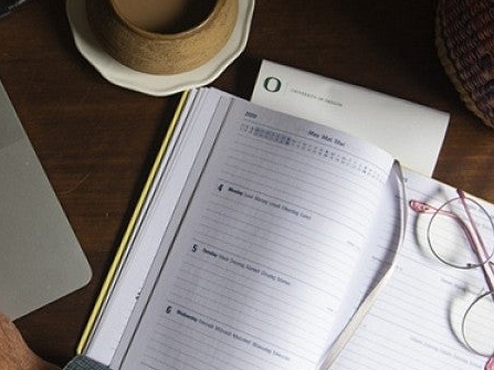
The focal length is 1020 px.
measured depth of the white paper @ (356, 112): 72.8 cm
